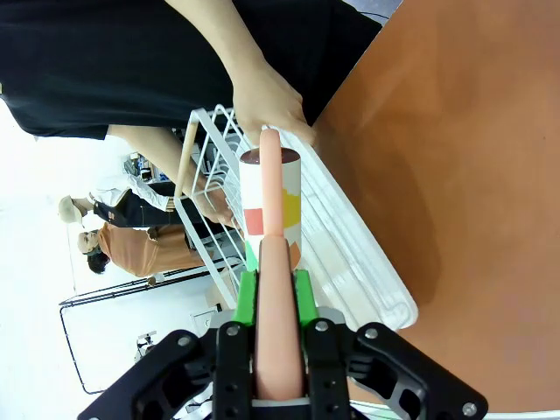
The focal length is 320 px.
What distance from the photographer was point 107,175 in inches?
157.03

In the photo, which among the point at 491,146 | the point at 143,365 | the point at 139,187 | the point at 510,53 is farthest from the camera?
the point at 139,187

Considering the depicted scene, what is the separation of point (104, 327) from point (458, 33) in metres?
3.745

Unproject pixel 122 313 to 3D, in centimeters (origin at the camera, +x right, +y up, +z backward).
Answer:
(-174.8, -108.2, -310.7)

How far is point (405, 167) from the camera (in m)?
0.447

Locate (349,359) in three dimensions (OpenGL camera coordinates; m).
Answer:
(0.026, -0.054, -0.109)

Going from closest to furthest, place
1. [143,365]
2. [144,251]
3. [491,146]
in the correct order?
1. [143,365]
2. [491,146]
3. [144,251]

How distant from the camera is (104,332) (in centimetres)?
297.0

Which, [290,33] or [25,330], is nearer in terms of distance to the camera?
[290,33]

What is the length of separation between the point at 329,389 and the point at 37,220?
15.260ft

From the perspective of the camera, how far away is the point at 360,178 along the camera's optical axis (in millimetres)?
544

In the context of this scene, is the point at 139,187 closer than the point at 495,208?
No

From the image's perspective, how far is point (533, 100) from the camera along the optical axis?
250 millimetres

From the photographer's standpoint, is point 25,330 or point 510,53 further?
point 25,330

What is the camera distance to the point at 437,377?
0.287 ft

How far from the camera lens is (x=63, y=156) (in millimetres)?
3362

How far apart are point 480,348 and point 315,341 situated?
0.394 meters

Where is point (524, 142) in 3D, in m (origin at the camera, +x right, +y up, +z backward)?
(0.274, 0.083, -0.273)

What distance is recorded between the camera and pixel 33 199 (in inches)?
140.04

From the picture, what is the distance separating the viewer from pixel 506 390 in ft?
1.026

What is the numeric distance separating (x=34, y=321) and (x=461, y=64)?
4.325 m

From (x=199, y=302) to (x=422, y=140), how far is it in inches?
133.39

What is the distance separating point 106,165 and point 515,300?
4.504m
